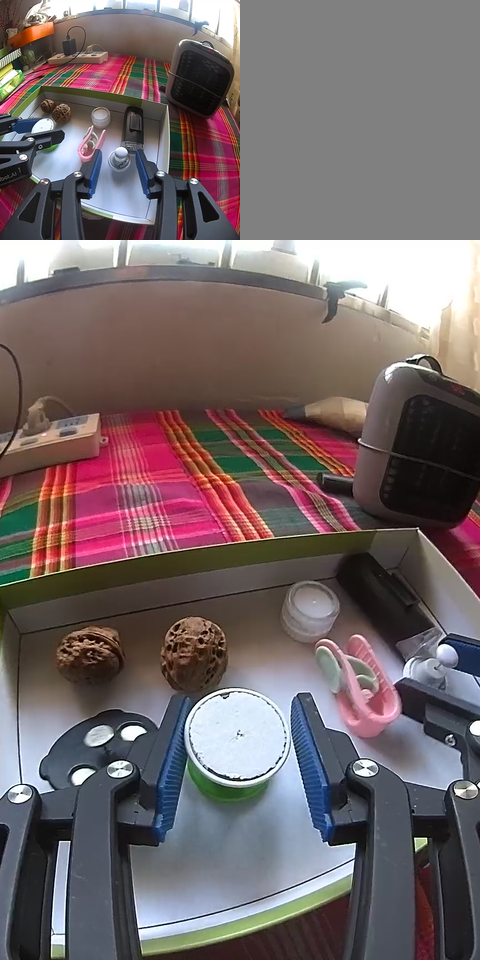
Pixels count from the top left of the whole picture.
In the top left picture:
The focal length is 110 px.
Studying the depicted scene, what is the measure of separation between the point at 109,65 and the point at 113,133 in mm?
260

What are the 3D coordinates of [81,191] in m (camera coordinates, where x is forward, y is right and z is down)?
(0.062, -0.026, 0.048)

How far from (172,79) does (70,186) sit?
0.672 ft

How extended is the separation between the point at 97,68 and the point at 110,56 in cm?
13.4

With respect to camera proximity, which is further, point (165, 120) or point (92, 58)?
point (92, 58)

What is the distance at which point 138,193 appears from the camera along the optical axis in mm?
105

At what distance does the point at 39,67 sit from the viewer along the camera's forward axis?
380mm

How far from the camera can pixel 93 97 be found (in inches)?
6.88

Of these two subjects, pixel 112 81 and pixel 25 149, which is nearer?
pixel 25 149

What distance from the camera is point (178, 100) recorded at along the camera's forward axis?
7.40 inches

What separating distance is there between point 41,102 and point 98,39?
0.399 meters

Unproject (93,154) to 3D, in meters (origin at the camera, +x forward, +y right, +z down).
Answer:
(0.107, -0.026, 0.034)

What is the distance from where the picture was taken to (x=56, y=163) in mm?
122

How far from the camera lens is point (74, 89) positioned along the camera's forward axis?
0.173 meters

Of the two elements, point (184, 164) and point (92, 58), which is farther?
point (92, 58)

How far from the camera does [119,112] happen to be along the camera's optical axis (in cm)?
18.2

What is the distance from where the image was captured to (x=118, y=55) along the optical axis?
410 millimetres
